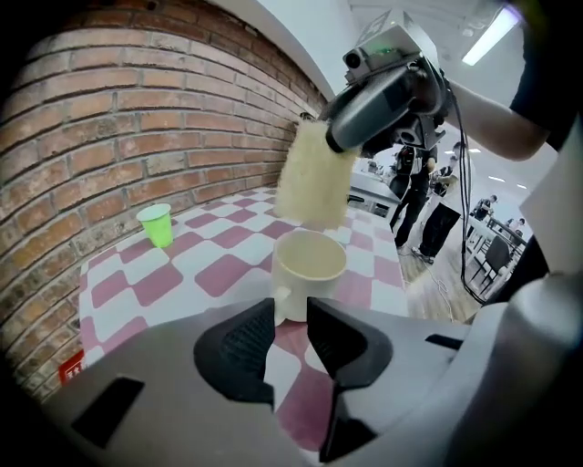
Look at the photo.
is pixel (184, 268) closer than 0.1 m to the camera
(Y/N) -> N
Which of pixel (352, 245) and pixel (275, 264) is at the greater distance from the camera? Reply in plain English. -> Pixel (352, 245) sits farther back.
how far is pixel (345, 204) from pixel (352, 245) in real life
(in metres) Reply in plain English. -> It comes to 0.249 m.
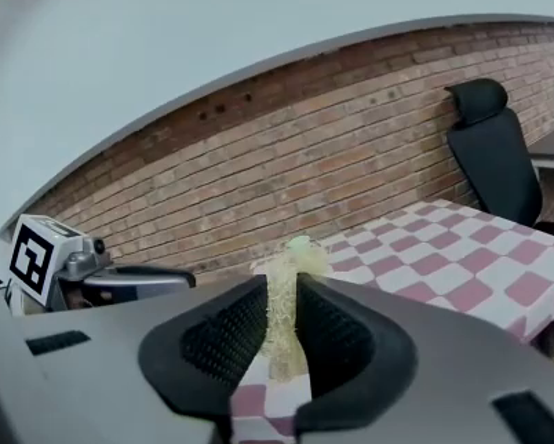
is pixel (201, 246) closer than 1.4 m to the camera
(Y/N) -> Y
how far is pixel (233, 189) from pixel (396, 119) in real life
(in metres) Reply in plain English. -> It comes to 0.720 m.
